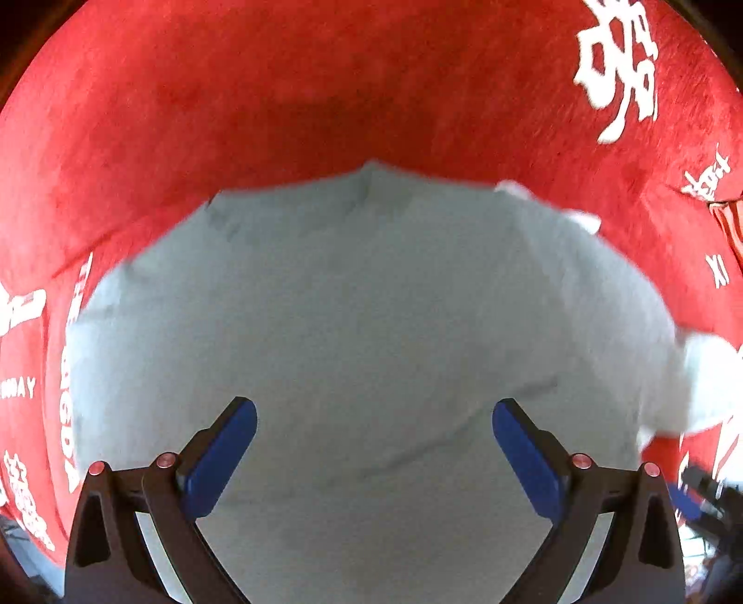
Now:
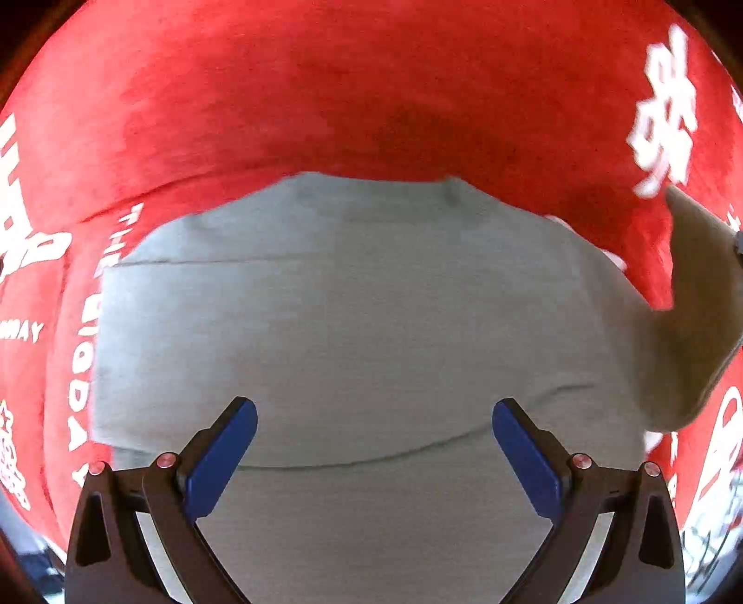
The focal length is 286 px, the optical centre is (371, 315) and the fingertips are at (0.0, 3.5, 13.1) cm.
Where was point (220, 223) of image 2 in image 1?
[153, 262]
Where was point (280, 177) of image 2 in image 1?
[198, 207]
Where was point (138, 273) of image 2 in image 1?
[94, 323]
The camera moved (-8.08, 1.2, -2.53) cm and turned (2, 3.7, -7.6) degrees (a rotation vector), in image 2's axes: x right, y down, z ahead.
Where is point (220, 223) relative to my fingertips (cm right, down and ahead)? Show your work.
Match in image 1: (153, 262)
Lens distortion: too large to triangulate
Depth ≈ 20.7 cm
Right of the camera ≈ -12.7 cm
Down from the camera ≈ -7.7 cm
Offset = (right, down, depth) − fingertips = (-12.7, -7.7, 20.7) − (0.0, 3.5, 13.1) = (-12.7, -11.2, 7.6) cm
Between the fingers? no
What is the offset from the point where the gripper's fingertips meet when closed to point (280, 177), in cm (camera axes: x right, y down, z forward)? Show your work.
Match in image 1: (198, 207)
Lens distortion: too large to triangulate
Depth ≈ 22.4 cm
Right of the camera ≈ -8.1 cm
Down from the camera ≈ -12.3 cm
Offset = (right, down, depth) − fingertips = (-8.1, -12.3, 22.4) − (0.0, 3.5, 13.1) = (-8.1, -15.8, 9.3) cm
Between the fingers? no
